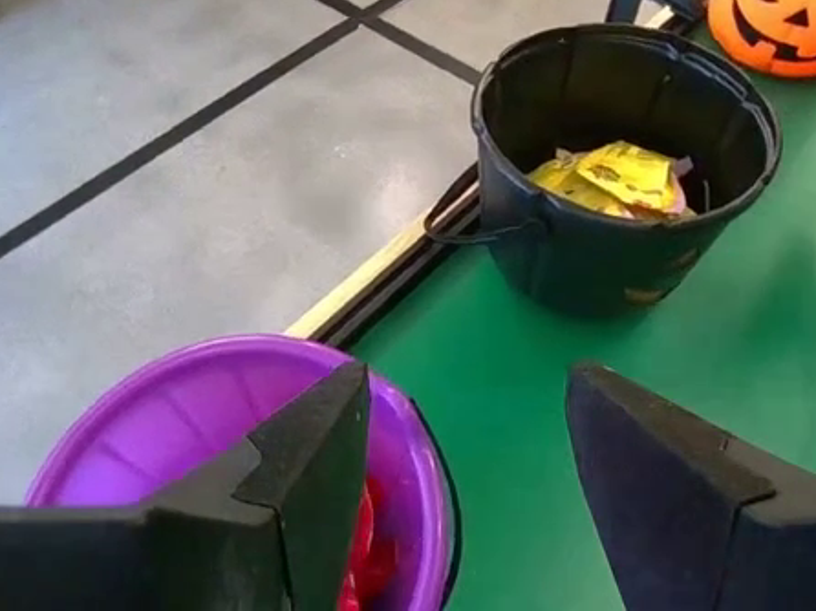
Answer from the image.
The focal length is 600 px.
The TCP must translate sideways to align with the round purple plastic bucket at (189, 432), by twelve centimetres left.
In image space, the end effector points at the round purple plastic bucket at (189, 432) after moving down.
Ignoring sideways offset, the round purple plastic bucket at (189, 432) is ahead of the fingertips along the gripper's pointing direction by fifteen centimetres.
